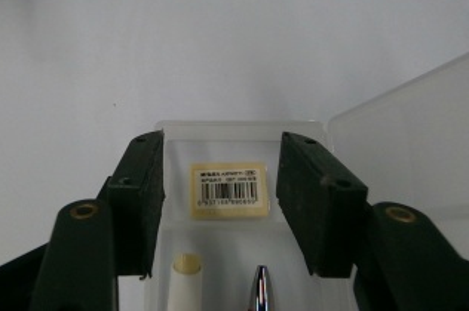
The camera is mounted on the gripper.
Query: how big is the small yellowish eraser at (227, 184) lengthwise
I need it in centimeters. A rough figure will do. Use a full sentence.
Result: Measured along its longest side, the small yellowish eraser at (227, 184) is about 3 cm.
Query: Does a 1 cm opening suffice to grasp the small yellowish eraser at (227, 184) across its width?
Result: nope
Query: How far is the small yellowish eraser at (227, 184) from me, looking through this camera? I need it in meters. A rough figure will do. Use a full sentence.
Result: The small yellowish eraser at (227, 184) is at a depth of 0.13 m.
